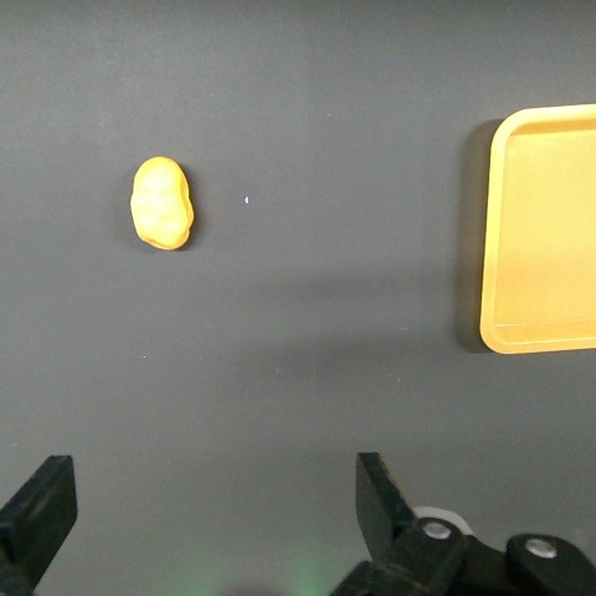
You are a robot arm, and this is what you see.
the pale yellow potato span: 9.2 cm
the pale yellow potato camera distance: 48.3 cm
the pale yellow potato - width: 5.9 cm
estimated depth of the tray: 54.3 cm
